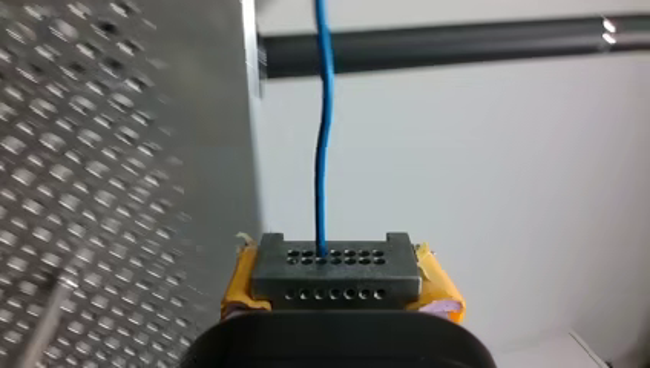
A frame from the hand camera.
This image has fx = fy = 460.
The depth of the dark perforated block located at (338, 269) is 0.118 meters.
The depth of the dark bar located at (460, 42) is 0.316 meters.
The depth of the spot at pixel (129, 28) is 0.242 meters.
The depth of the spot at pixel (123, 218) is 0.293 meters.
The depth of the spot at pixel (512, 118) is 1.102 meters.
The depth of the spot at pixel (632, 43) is 0.341 meters.
